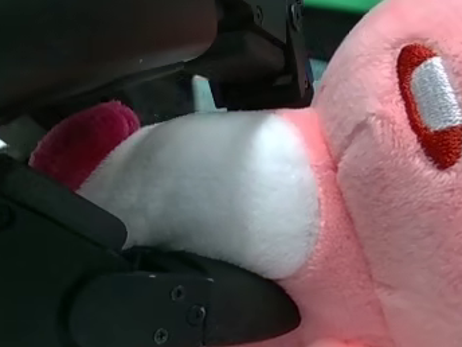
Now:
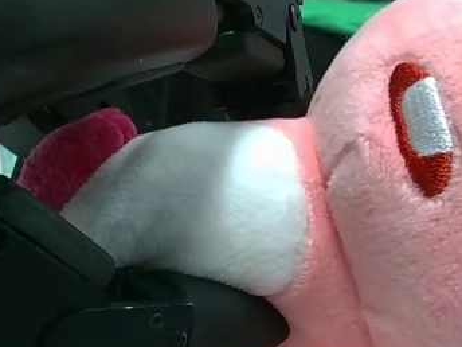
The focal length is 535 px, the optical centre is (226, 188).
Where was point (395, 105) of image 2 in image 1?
moved
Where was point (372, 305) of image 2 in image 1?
moved
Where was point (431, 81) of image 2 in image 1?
moved
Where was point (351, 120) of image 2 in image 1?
moved
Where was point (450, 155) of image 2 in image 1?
moved
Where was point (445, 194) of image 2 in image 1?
moved
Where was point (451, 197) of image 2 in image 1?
moved
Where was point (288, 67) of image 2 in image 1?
on the gripper
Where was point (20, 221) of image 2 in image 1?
on the gripper
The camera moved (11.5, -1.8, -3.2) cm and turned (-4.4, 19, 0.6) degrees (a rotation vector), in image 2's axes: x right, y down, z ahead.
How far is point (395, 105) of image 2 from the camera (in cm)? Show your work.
Same point in image 1: it moved, so can't triangulate
Estimated depth: about 10.5 cm
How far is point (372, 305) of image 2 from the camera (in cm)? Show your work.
Same point in image 1: it moved, so can't triangulate
Estimated depth: about 10.7 cm
